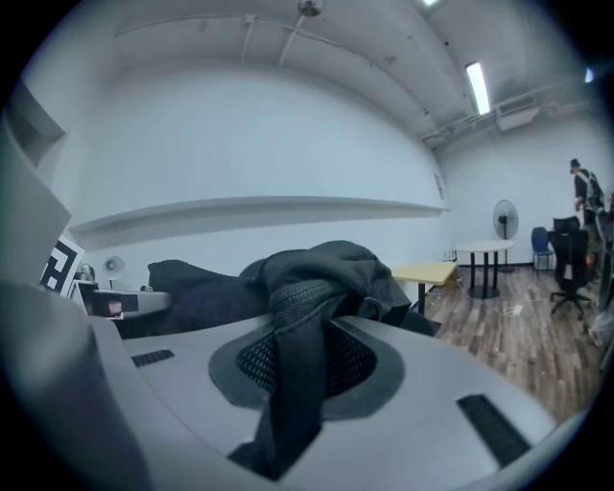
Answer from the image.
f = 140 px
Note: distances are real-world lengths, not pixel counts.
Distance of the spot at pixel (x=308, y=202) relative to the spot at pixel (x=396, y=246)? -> 114.9 cm
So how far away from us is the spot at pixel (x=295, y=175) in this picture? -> 89.1 cm
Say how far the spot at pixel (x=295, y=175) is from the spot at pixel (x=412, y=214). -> 171.7 cm
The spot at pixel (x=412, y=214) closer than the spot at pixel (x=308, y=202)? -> no
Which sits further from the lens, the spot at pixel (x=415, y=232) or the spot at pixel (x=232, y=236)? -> the spot at pixel (x=415, y=232)
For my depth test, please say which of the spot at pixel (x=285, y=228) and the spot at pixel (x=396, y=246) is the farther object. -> the spot at pixel (x=396, y=246)
